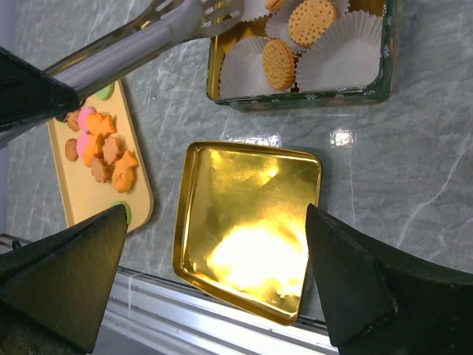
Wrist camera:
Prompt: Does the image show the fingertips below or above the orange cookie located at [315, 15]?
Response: below

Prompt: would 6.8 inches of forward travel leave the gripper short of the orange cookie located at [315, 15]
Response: yep

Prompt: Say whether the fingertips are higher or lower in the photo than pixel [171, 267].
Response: higher

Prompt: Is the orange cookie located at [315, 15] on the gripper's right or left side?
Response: right

